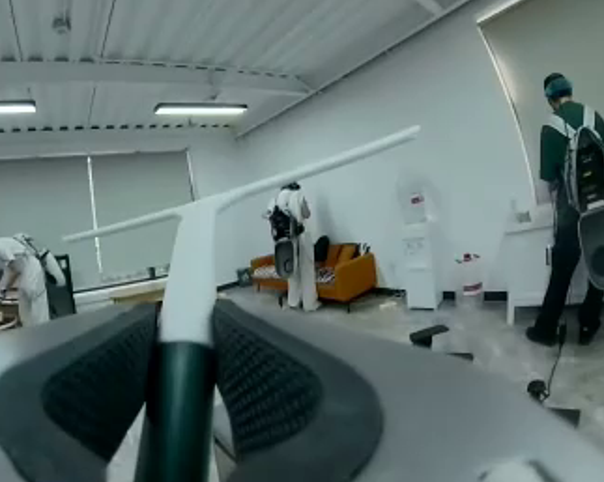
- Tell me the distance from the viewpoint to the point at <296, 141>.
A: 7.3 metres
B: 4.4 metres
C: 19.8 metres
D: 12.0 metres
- B
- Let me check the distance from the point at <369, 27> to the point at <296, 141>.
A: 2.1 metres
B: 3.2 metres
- A
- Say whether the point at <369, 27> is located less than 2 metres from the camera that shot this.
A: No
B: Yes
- A
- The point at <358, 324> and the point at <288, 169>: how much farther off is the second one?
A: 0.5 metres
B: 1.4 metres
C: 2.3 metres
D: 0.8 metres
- B
